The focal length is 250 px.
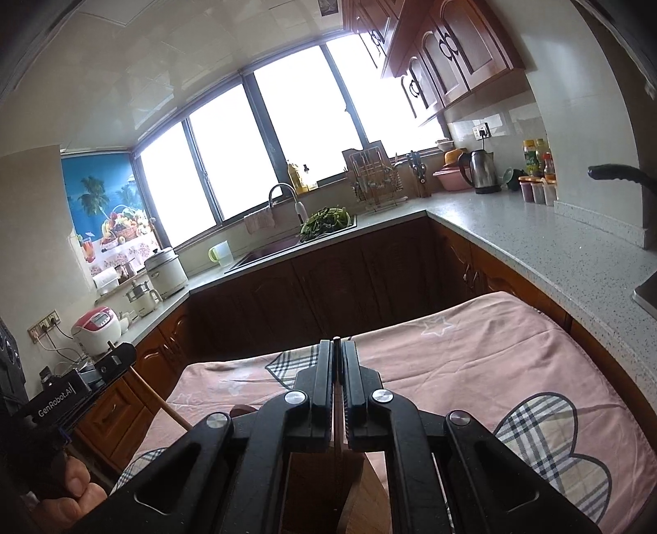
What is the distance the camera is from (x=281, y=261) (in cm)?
127.1

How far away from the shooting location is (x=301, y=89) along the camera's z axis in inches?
60.89

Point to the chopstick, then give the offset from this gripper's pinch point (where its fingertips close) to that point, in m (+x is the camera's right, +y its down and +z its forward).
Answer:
(164, 406), offset (-0.149, 0.072, 0.035)

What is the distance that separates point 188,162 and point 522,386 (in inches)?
97.76

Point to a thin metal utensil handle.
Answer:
[337,415]

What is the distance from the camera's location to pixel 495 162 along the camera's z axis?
108.5 centimetres

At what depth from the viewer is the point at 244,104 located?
159.6 cm

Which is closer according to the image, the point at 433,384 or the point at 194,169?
the point at 433,384

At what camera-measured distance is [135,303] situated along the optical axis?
1.208m

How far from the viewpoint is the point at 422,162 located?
1.434 meters

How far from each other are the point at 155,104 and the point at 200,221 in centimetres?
118.0

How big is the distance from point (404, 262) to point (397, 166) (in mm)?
645

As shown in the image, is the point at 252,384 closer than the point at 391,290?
Yes

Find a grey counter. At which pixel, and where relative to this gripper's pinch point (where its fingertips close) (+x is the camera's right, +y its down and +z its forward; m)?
(534,242), offset (0.465, -0.127, 0.320)

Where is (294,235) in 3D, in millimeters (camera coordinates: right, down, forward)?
(-266, -310, 1665)

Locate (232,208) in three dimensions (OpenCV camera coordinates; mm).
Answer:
(-859, -620, 1955)

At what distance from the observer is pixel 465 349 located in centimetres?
35.1

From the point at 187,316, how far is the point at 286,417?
5.030 feet

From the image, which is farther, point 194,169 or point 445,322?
point 194,169

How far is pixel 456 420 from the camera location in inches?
2.42
